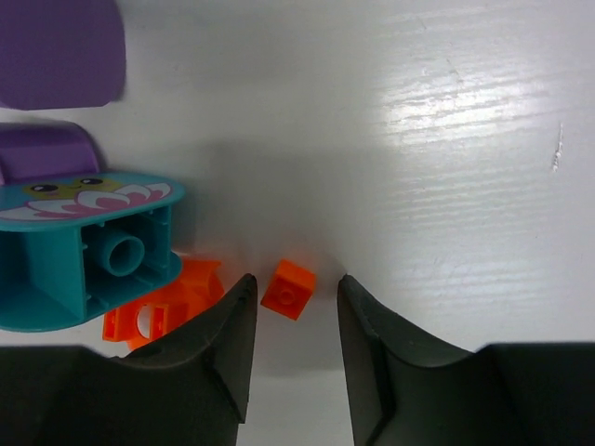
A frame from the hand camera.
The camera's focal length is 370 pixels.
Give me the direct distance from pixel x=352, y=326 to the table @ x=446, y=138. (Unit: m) 0.072 m.
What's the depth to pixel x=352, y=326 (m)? 0.102 m.
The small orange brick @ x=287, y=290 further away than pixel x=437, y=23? Yes.
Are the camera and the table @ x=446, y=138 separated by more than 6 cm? Yes.
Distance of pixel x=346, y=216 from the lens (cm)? 13.9 cm.
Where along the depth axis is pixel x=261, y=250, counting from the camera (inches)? 5.8 in.
